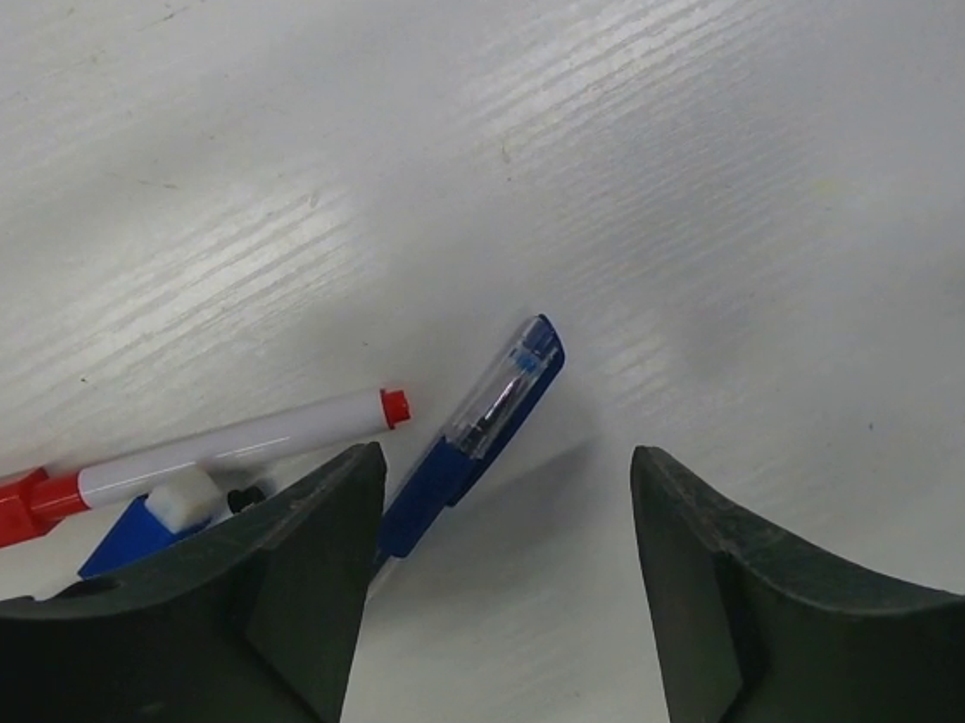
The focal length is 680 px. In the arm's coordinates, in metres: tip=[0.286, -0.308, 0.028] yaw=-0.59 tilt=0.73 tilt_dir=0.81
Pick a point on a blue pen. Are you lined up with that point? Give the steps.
Blue pen: at (522, 373)
Spot straight below the gripper: (502, 447)
Offset right in the picture: about 0.005 m
Offset up in the picture: about 0.018 m
Picture right, in the arm's axes = (cos(yaw), sin(yaw)) = (cos(-0.59), sin(-0.59)) = (0.831, -0.556)
Picture up, in the arm's axes = (-sin(yaw), cos(yaw)) = (0.556, 0.831)
Move = offset right * picture right + offset up * picture up = 0.005 * (0.831, -0.556) + 0.018 * (0.556, 0.831) = (0.014, 0.012) m
Goal = tip + move = (0.286, -0.308) + (0.014, 0.012) = (0.300, -0.296) m
Length of the move = sqrt(0.014^2 + 0.012^2) = 0.018 m
Lined up (within 0.02 m)? 0.018 < 0.02, so yes
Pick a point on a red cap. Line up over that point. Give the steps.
Red cap: at (396, 408)
Spot straight below the gripper: (502, 447)
Offset right in the picture: about -0.024 m
Offset up in the picture: about 0.011 m
Picture right, in the arm's axes = (cos(yaw), sin(yaw)) = (cos(-0.59), sin(-0.59)) = (0.831, -0.556)
Picture up, in the arm's axes = (-sin(yaw), cos(yaw)) = (0.556, 0.831)
Move = offset right * picture right + offset up * picture up = -0.024 * (0.831, -0.556) + 0.011 * (0.556, 0.831) = (-0.014, 0.022) m
Goal = tip + move = (0.286, -0.308) + (-0.014, 0.022) = (0.272, -0.286) m
Length of the move = sqrt((-0.014)^2 + 0.022^2) = 0.026 m
Already lined up (within 0.02 m)? 0.026 >= 0.02, so no
